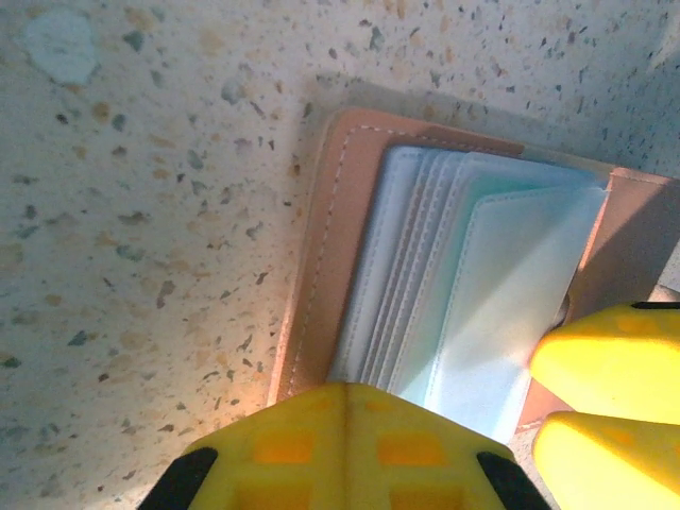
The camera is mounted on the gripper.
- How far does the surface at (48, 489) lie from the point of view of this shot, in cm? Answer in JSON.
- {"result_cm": 7.0}
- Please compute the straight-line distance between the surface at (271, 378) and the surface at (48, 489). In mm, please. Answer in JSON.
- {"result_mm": 42}
